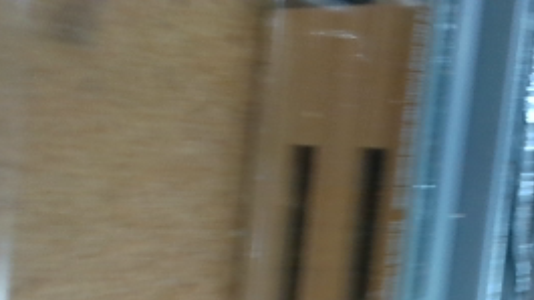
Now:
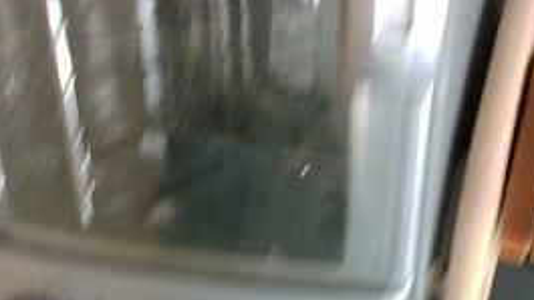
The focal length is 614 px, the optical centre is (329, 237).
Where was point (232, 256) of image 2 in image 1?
out of view
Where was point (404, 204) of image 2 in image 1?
out of view
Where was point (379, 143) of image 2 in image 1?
out of view
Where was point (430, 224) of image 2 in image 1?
out of view
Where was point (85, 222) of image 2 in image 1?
out of view
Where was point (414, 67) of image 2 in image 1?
out of view
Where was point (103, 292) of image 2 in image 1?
out of view
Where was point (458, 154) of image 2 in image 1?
out of view
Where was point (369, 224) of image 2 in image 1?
out of view
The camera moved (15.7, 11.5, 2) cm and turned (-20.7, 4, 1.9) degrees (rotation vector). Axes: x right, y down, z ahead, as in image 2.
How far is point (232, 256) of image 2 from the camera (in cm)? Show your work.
Same point in image 1: out of view, so can't triangulate
Depth by eye: about 21.4 cm
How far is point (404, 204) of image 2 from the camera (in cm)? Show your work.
Same point in image 1: out of view, so can't triangulate
Depth by eye: about 19.7 cm
